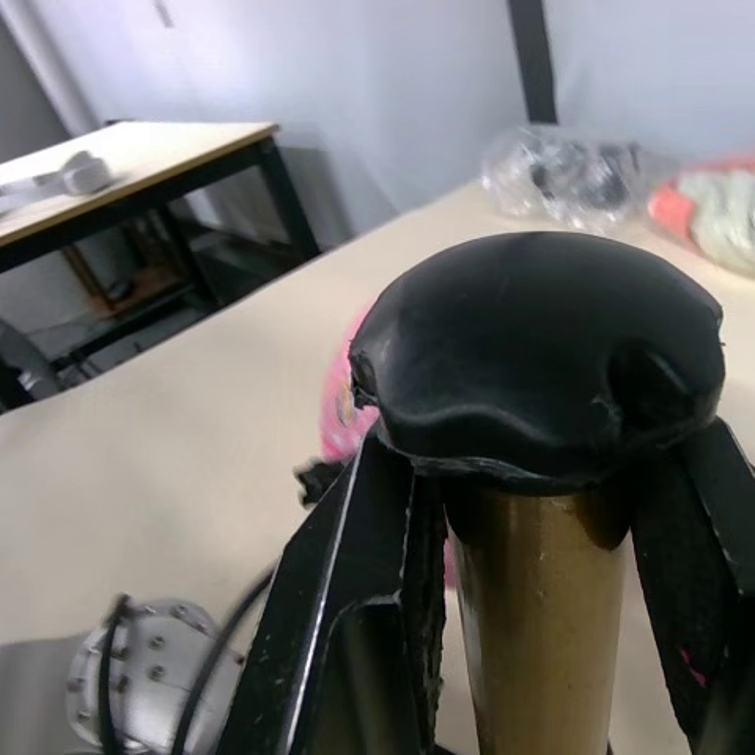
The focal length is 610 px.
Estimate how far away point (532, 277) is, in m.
0.069
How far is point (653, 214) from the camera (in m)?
0.616
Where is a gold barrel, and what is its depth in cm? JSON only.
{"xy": [538, 557], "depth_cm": 8.1}
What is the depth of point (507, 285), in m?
0.068
